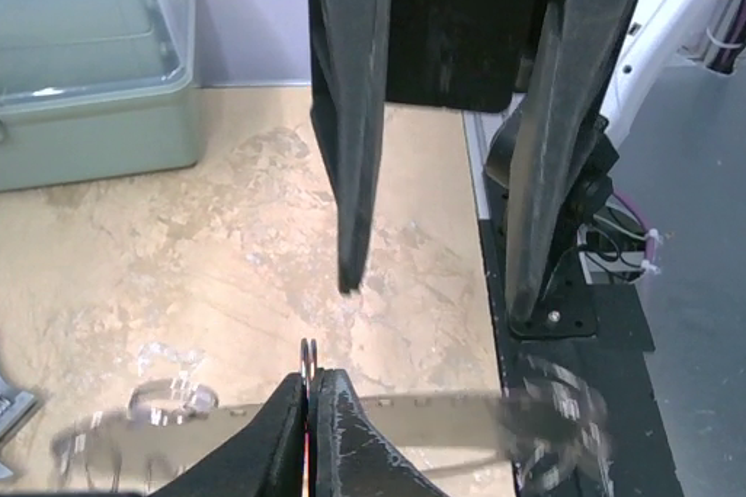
Looking at the gripper, is the red-handled wrench near (5,403) off to its left or its right? Tell me briefly. Answer: Left, as far as I can tell.
Quick check: fingertips to the red-handled wrench near (5,403), along the approach axis, how far (cm)? Tell me briefly. Answer: 16.4 cm or so.
